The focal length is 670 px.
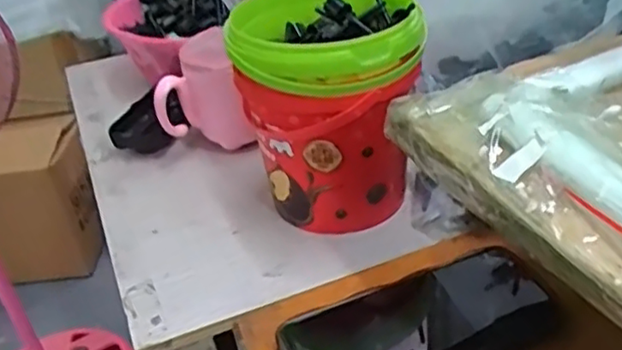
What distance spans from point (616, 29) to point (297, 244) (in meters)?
0.263

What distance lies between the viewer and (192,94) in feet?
1.915

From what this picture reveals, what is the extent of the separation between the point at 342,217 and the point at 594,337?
195 millimetres

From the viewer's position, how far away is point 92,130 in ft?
2.182

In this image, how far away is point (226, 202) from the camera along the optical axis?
55.6 cm

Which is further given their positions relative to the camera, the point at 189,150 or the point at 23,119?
the point at 23,119

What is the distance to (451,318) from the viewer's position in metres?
0.568

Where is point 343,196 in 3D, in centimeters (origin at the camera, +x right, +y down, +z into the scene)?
(2.3, 1.6, 47.8)

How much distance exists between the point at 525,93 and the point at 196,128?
0.366 m

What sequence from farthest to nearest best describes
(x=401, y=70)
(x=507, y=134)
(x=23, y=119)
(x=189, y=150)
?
1. (x=23, y=119)
2. (x=189, y=150)
3. (x=401, y=70)
4. (x=507, y=134)

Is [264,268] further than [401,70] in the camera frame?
Yes

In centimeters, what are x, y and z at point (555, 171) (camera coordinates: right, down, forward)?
(10.7, -0.1, 28.6)

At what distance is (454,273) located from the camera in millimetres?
551

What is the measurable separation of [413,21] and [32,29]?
1.528m

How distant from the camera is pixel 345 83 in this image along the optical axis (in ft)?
1.376

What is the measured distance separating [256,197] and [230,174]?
1.89 inches

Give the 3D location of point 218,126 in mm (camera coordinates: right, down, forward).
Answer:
(-84, -44, 619)

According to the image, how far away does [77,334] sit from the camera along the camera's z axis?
1.434m

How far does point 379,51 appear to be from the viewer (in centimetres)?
41.3

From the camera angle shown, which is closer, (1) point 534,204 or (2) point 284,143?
(1) point 534,204

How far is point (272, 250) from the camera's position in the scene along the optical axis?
494mm

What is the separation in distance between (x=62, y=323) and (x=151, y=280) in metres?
1.358

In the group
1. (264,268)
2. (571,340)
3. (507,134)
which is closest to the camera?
(507,134)
